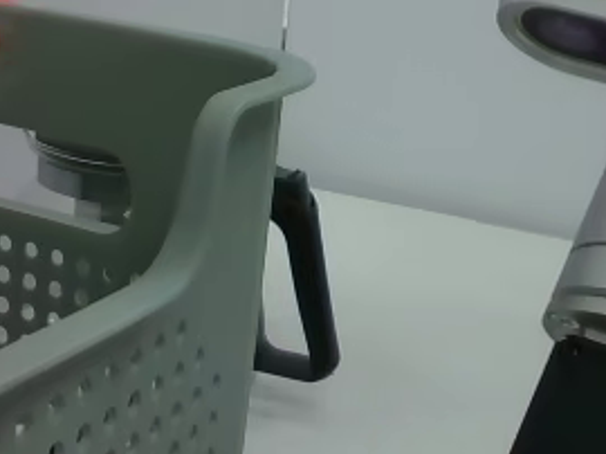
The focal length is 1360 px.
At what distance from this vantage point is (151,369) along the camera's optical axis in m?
0.304

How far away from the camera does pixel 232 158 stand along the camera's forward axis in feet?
1.001

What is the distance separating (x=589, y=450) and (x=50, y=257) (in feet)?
0.700

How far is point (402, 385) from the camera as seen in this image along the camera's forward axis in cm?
65.1

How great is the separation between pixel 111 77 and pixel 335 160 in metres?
0.599

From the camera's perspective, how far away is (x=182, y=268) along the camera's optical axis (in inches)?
11.62

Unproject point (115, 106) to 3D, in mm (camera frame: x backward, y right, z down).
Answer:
(-398, -55, -35)

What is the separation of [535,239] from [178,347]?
0.612m

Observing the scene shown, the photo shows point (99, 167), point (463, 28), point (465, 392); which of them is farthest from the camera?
point (463, 28)

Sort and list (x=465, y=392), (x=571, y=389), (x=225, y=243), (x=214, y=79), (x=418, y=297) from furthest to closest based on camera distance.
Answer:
1. (x=418, y=297)
2. (x=465, y=392)
3. (x=214, y=79)
4. (x=225, y=243)
5. (x=571, y=389)

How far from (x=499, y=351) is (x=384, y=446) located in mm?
139

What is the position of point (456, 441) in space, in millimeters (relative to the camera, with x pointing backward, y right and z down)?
(-596, 67, 94)

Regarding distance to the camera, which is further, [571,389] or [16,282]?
[16,282]

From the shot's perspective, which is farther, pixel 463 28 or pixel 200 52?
pixel 463 28

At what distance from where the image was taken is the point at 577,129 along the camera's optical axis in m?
0.914

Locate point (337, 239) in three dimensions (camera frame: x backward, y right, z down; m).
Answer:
(-0.866, 0.022, 0.008)

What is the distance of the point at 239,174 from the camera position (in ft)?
1.034

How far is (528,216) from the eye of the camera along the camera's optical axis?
94.1cm

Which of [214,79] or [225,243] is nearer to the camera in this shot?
[225,243]

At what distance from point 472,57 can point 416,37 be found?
0.042 meters

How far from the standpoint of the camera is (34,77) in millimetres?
409

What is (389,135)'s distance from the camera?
96.9 cm

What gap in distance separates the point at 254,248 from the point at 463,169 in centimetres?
62.1
